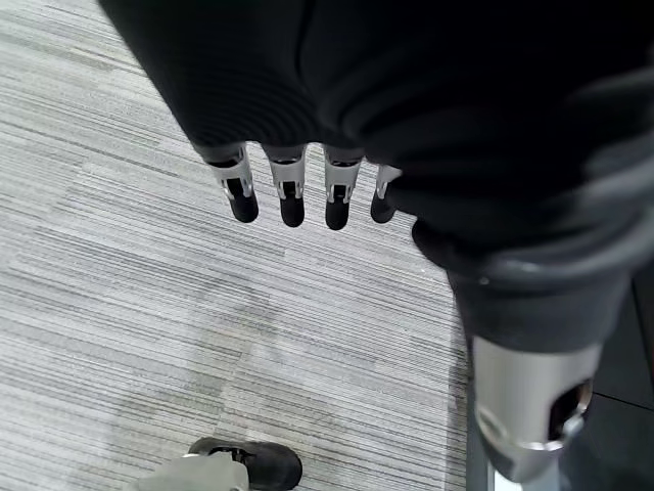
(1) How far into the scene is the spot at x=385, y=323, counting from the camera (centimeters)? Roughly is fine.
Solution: 67cm, roughly.
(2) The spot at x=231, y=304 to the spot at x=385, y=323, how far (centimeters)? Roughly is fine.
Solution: 31cm or so.
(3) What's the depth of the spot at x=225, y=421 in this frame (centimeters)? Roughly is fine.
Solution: 53cm from the camera.
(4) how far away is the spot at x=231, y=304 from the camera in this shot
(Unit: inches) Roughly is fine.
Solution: Estimated at 24in.
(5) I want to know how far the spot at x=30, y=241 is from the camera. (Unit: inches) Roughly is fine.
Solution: Maybe 22in.
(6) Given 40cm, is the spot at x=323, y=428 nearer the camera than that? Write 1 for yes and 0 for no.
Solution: 0
